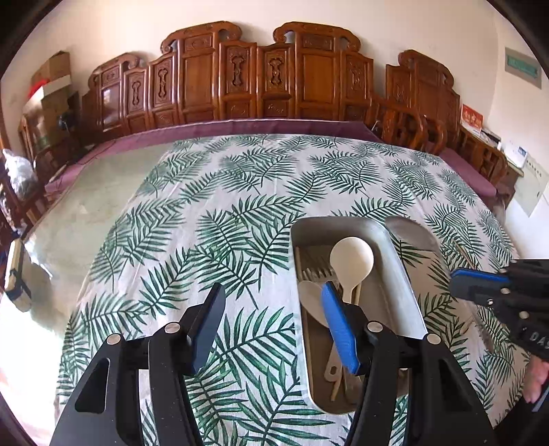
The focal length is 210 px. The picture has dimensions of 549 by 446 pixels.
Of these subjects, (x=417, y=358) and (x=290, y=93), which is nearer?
(x=417, y=358)

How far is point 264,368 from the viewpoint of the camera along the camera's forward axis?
0.176 m

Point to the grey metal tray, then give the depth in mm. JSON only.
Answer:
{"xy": [398, 274], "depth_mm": 201}

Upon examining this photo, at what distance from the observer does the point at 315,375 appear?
16.9 cm

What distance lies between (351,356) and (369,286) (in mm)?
189

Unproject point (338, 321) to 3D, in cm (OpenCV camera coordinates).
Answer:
(3.1, 4.2, 9.2)

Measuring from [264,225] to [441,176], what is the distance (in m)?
0.577

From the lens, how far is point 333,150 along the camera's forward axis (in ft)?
1.695

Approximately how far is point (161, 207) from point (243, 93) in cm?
100.4

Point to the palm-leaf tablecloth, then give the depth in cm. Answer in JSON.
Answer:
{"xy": [240, 192], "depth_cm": 37.1}

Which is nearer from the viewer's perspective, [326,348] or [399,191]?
[326,348]

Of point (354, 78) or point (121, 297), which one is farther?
point (354, 78)

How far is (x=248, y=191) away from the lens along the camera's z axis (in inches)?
14.71

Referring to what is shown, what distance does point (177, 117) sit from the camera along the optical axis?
3.492 ft

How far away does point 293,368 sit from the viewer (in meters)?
0.177

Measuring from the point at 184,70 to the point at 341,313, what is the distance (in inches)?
56.01

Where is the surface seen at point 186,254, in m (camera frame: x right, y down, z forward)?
(-0.121, 0.028, 0.273)

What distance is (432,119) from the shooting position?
2.067 feet

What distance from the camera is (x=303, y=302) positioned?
0.189m
